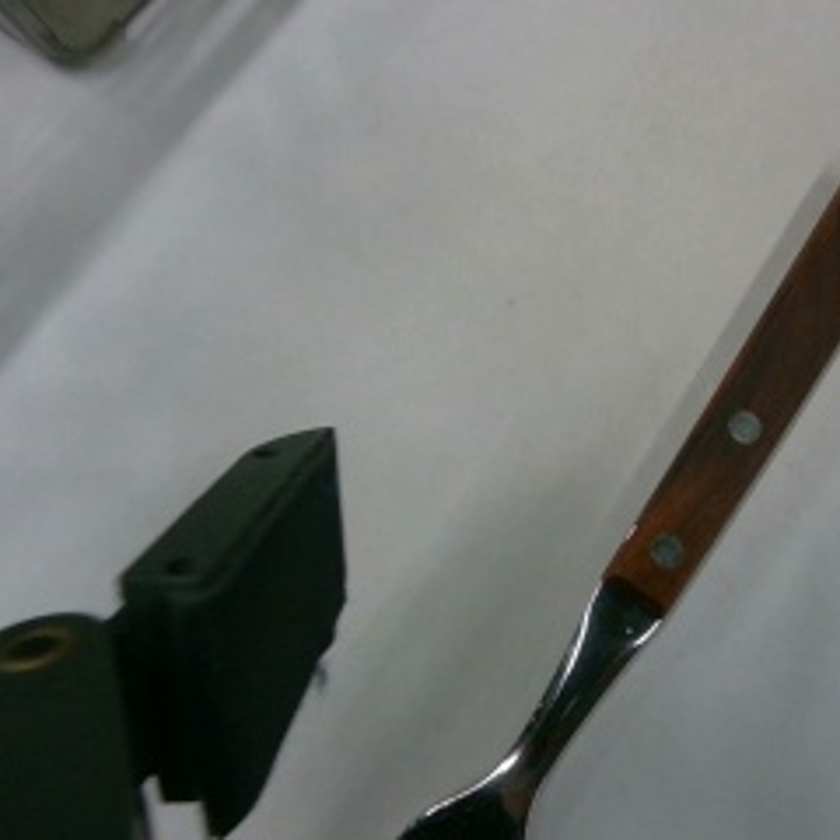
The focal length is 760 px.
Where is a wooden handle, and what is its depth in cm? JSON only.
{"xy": [768, 390], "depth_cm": 14.1}
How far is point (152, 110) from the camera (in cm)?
15.8
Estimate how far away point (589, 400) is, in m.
0.149
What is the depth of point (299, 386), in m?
0.148
